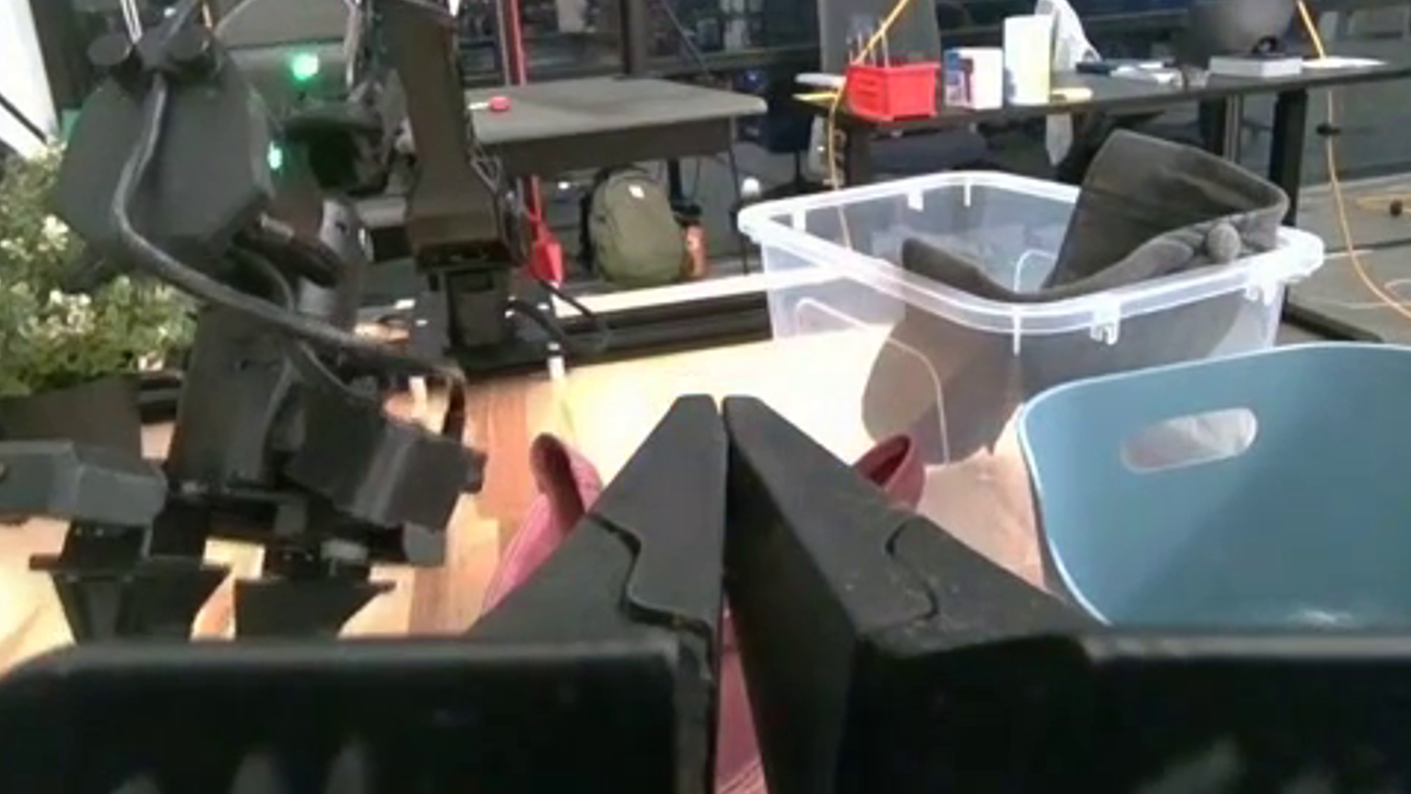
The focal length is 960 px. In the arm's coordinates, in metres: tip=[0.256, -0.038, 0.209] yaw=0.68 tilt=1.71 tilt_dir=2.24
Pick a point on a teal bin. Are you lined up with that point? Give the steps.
Teal bin: pixel (1312, 486)
Spot straight below the gripper: below the picture
Error right in the picture ≈ 0.247 m
Error up in the picture ≈ 0.251 m
Picture right, in the arm's axes = (cos(yaw), sin(yaw)) = (cos(0.68), sin(0.68)) = (0.778, 0.629)
Picture up, in the arm's axes = (-sin(yaw), cos(yaw)) = (-0.629, 0.778)
Move = error right · picture right + error up · picture up = 0.247 · (0.778, 0.629) + 0.251 · (-0.629, 0.778) = (0.034, 0.351) m
Target = tip + move = (0.256, -0.038) + (0.034, 0.351) = (0.290, 0.313) m
Distance to move = √(0.034² + 0.351²) = 0.353 m
Lined up (within 0.02 m)? 0.353 ≥ 0.02, so no
